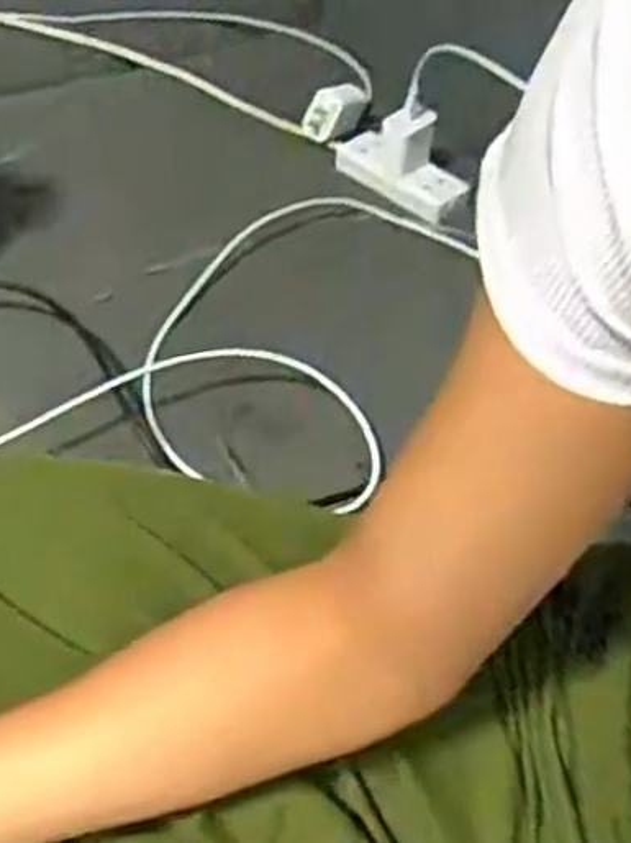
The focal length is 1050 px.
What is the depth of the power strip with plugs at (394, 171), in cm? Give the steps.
Opposite edges: (382, 121), (438, 222)
Physical size ≈ 9.4 cm
Apparent size = √((438 - 382)² + (222 - 121)²) = 115 px
Depth = focal length · physical size / apparent size = 1050 · 9.4 / 115 = 85.8 cm
